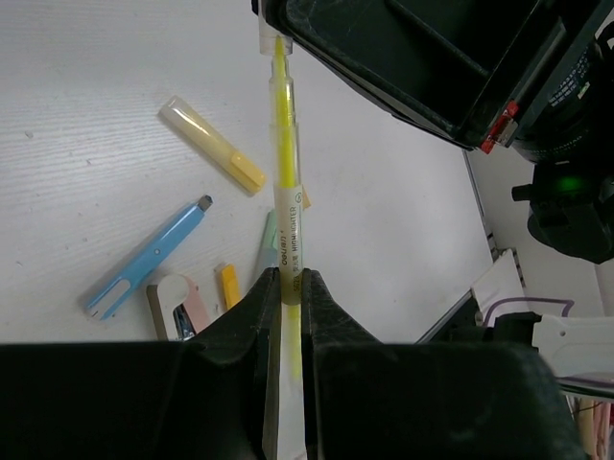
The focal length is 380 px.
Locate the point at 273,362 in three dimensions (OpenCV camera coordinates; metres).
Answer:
(-0.009, 0.031, 0.090)

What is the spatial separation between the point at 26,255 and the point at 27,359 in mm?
287

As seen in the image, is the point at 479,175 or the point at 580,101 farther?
the point at 479,175

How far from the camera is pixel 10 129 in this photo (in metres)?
0.264

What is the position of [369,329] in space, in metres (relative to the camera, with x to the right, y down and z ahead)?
(0.077, 0.121, 0.484)

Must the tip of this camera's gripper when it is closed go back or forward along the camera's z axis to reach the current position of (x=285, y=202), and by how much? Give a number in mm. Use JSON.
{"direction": "back", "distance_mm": 21}

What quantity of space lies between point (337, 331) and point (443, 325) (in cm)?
55.4

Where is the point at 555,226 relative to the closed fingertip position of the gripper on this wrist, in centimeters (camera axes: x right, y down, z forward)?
(15.9, -2.2, 8.2)

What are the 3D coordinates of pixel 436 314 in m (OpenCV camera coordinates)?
(0.200, 0.125, 0.588)

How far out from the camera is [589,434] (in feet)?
2.744

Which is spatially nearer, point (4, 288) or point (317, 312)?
point (317, 312)

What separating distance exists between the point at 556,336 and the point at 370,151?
32.6cm

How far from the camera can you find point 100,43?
310mm

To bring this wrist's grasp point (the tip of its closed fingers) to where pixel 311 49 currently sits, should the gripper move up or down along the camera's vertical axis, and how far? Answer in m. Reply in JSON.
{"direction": "up", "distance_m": 0.074}

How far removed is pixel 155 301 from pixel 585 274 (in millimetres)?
774

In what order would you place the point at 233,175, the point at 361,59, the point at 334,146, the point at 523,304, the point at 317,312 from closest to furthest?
the point at 317,312, the point at 361,59, the point at 233,175, the point at 334,146, the point at 523,304

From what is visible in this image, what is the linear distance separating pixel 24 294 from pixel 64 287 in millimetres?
24

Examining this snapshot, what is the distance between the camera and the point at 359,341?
0.078 meters

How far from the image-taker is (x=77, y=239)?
0.930 ft

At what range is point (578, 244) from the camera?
0.235m

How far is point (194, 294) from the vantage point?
0.320 meters

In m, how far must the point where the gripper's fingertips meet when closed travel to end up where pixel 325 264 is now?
0.300

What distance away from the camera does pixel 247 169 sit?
0.383m

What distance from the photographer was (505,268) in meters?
0.750

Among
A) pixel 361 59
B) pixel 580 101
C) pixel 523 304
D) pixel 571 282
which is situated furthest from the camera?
pixel 523 304

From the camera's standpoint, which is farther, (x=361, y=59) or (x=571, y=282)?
(x=571, y=282)

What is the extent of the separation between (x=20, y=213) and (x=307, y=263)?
0.874 ft
